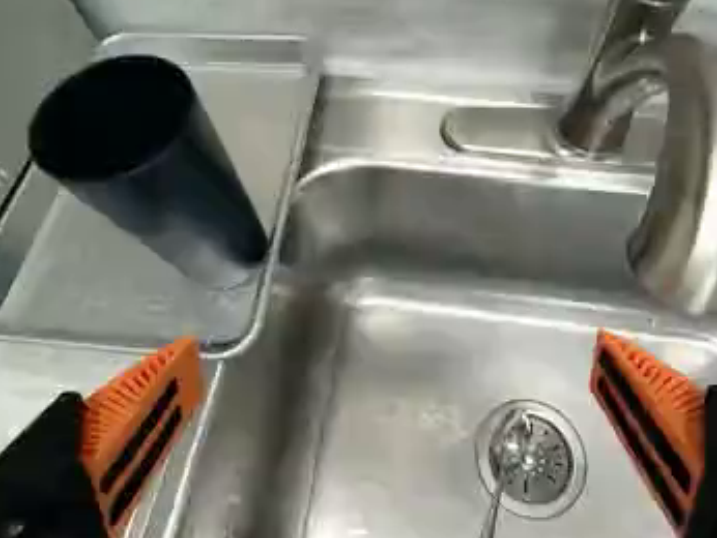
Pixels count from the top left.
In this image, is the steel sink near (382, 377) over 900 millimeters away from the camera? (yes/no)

No.

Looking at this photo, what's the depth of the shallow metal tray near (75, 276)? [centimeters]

Looks like 42.0 centimeters.

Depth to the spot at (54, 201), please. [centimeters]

Its depth is about 45.2 centimeters.

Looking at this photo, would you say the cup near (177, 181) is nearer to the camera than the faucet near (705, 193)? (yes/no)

No.

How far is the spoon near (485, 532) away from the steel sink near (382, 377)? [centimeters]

Straight line: 18.4 centimeters.

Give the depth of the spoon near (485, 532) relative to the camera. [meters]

About 0.506 meters from the camera.

